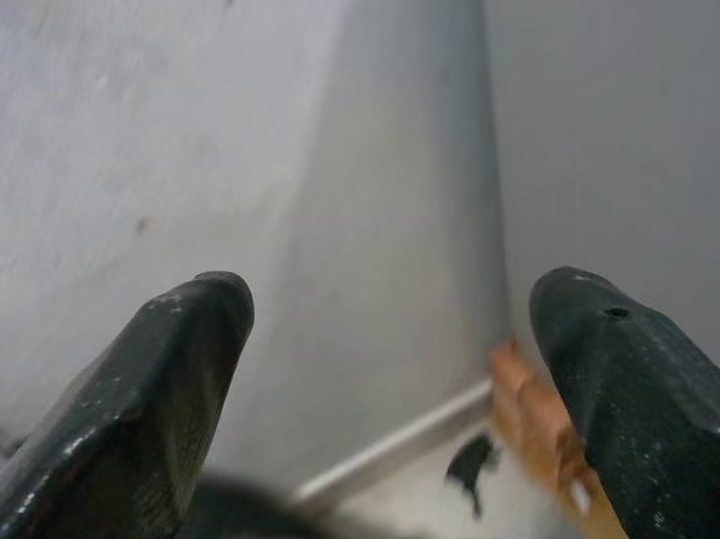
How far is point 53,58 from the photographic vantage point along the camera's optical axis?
44.7cm

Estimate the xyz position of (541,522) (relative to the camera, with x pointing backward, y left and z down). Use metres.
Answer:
(-0.809, -0.316, 0.442)

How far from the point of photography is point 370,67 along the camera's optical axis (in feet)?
1.846

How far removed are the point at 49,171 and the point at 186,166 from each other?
135 mm

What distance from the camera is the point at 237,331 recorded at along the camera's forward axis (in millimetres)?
97

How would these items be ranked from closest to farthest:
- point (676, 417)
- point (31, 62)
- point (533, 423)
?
1. point (676, 417)
2. point (31, 62)
3. point (533, 423)

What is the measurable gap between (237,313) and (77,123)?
490 mm

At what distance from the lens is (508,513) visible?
83.3 centimetres

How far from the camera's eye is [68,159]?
19.29 inches

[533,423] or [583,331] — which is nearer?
[583,331]

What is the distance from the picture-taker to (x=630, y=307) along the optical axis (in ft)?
0.260

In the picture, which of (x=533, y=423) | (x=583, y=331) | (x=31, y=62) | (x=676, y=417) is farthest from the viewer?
(x=533, y=423)

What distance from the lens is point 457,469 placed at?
0.906 metres

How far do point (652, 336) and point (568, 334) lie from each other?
0.017 m

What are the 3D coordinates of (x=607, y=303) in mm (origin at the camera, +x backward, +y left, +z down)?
(-81, -43, 6)

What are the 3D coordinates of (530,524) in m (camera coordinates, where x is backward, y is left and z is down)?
(-0.812, -0.299, 0.448)

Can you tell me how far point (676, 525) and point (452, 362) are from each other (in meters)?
0.832

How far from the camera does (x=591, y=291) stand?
0.087m

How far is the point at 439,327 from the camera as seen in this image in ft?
2.707

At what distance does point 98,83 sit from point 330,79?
0.245 meters

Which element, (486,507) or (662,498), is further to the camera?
(486,507)

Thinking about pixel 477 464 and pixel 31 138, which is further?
pixel 477 464

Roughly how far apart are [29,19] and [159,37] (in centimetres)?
10.7
